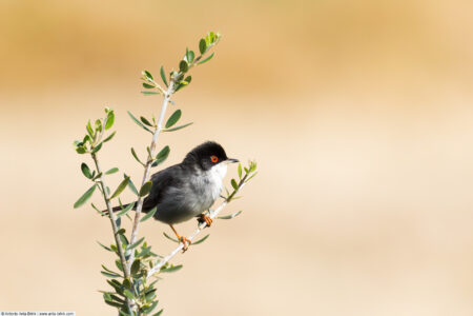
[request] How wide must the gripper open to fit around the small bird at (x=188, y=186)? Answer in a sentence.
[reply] In reality, the small bird at (x=188, y=186) is 4.8 centimetres wide.
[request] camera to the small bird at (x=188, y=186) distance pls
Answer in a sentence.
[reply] From the viewpoint of this photo, the small bird at (x=188, y=186) is 55.2 centimetres away.
